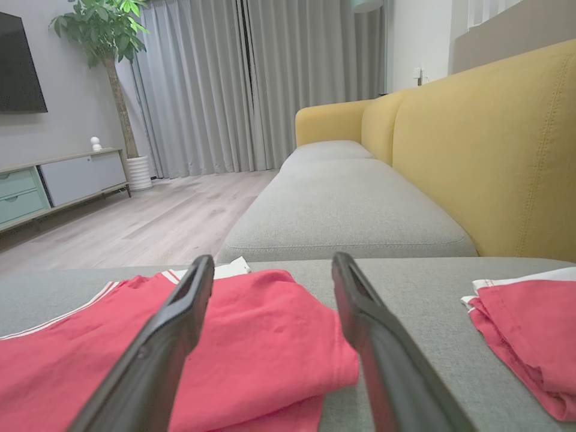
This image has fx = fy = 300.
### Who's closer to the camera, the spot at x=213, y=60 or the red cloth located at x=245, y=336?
The red cloth located at x=245, y=336.

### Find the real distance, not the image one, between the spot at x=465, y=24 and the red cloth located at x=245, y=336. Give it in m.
Roughly 1.89 m.

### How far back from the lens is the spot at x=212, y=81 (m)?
Roughly 3.66 m.

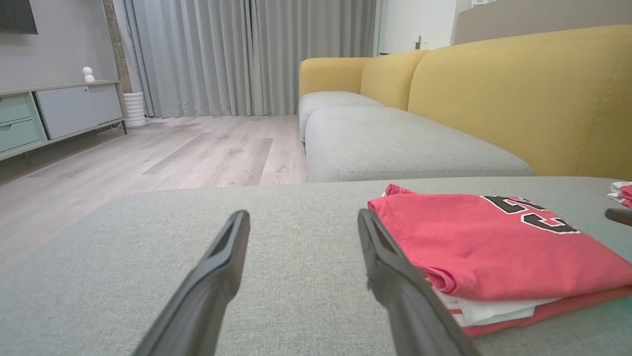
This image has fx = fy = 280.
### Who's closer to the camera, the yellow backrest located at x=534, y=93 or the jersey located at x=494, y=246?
The jersey.

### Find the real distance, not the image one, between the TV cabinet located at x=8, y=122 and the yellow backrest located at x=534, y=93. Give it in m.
Roughly 2.51 m.

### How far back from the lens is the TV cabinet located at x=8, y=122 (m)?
Roughly 1.47 m.

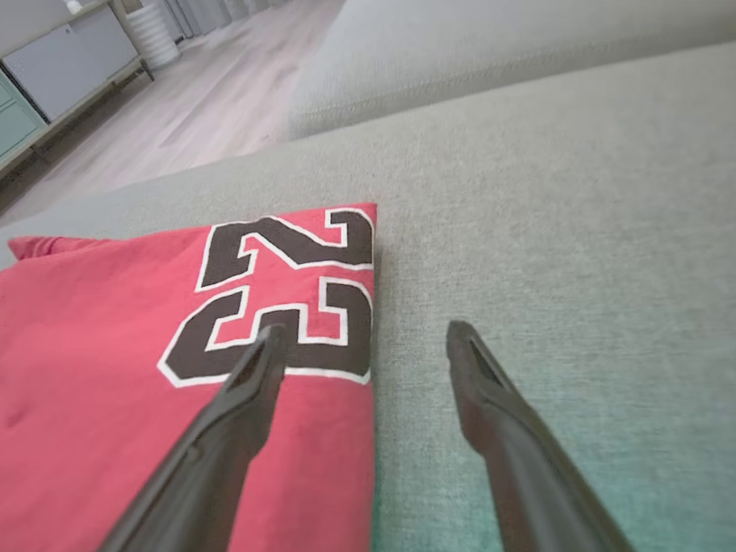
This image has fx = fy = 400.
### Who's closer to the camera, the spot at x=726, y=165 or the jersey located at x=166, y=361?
The jersey located at x=166, y=361.

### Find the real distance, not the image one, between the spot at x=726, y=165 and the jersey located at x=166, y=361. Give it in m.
Roughly 0.25 m.

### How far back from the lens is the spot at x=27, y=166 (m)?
Roughly 2.17 m.

